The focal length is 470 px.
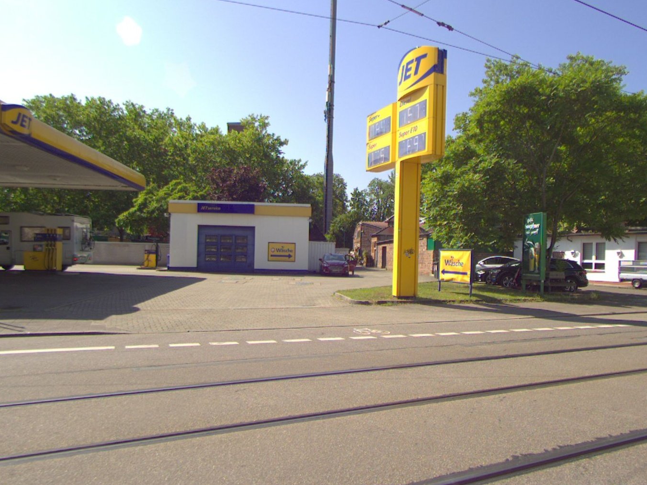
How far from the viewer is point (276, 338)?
8327 mm

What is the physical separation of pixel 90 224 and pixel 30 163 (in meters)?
5.57

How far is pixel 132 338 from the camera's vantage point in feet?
26.8

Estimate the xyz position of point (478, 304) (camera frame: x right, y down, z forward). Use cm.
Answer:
(512, 197, 1574)

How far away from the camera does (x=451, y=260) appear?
717 inches

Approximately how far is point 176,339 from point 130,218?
126 feet

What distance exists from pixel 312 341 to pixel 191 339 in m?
2.14

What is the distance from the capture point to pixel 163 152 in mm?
55021

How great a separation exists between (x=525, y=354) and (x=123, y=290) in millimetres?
12461

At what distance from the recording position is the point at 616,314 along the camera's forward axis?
14.5m

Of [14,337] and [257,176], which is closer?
[14,337]

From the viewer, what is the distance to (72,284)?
54.4ft

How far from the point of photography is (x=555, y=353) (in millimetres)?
7825

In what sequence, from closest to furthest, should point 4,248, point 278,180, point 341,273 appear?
point 4,248 < point 341,273 < point 278,180

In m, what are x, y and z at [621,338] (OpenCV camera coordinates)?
(6.09, 1.90, 9.80)

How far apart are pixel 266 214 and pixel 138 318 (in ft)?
69.6

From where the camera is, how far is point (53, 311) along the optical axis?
1075 centimetres

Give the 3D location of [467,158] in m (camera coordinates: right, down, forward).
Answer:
(7.06, -3.95, 23.62)

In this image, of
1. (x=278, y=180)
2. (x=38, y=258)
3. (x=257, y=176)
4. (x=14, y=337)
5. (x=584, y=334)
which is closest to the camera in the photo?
(x=14, y=337)

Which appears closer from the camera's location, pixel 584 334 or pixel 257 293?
pixel 584 334

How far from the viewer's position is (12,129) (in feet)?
46.0

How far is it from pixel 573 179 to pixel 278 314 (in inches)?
640

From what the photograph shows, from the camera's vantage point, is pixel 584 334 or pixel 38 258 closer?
pixel 584 334
